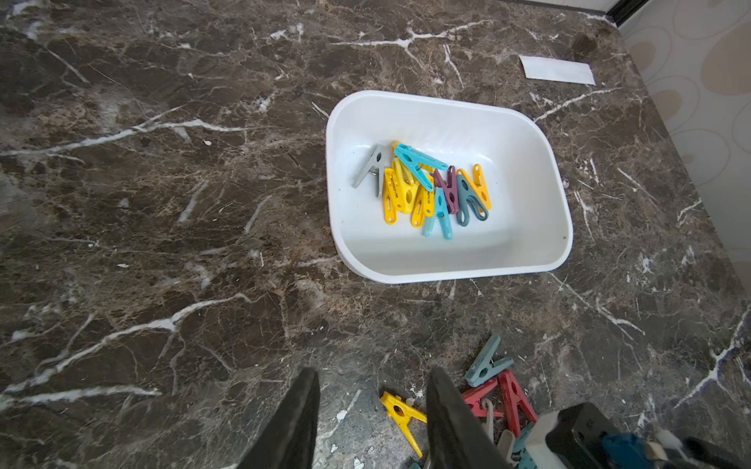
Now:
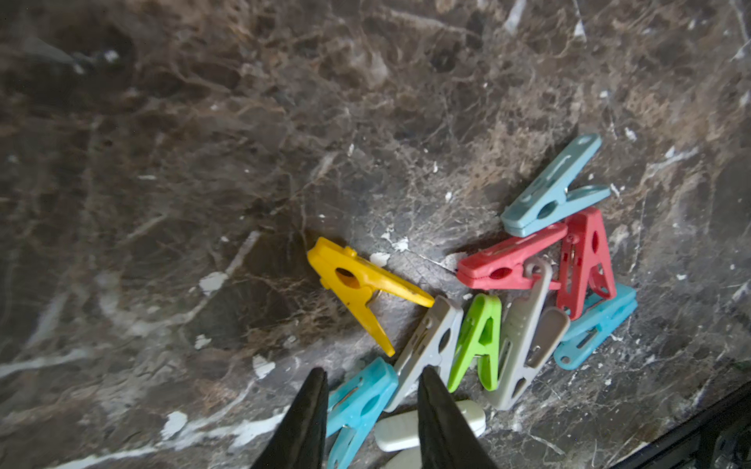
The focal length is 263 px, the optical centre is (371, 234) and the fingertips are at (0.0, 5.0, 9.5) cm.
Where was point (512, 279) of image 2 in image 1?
[475, 410]
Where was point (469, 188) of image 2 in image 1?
[446, 363]
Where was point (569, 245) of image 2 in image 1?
[503, 390]
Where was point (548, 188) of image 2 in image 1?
[481, 362]
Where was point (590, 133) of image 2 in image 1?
[497, 333]
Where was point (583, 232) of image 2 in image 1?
[506, 383]
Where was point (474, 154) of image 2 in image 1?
[446, 348]
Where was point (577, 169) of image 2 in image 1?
[492, 352]
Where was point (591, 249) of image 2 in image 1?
[513, 392]
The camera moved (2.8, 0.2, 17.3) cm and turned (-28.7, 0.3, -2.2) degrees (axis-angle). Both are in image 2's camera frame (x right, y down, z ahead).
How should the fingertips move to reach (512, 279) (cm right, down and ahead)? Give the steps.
In image 1: (475, 410)
Lens distortion: small
Without the rotation = (475, 410) rotated by (28.7, -0.3, 2.2) degrees = (453, 260)
Shift in x = 453 - 512 = -59 px
Pixels from centre = 453 - 371 = 82 px
Depth = (focal length * move right - pixels from centre * move ahead) / shift = (263 * 2.8 - 82 * 17.3) / (-59) = (736.4 - 1418.6) / (-59) = -682.2 / (-59) = 11.6 cm
Right of the camera = (x - centre x) * depth / focal length = (512 - 371) * 11.6 / 263 = 6.2 cm
Down from the camera = (y - centre y) * depth / focal length = (279 - 234) * 11.6 / 263 = 2.0 cm
From the fingertips = (right, down, depth) - fingertips = (6.2, 2.0, 11.6) - (0.0, 5.0, 9.5) = (6.2, -3.0, 2.1) cm
Between the fingers? no
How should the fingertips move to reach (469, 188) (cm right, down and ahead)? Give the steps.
In image 1: (446, 363)
Lens distortion: small, but non-square pixels can throw off triangulation
Depth ≈ 11.7 cm
Right of the camera ≈ 4.4 cm
Down from the camera ≈ -1.9 cm
From the fingertips = (right, down, depth) - fingertips = (4.4, -1.9, 11.7) - (0.0, 5.0, 9.5) = (4.4, -6.9, 2.2) cm
Between the fingers? no
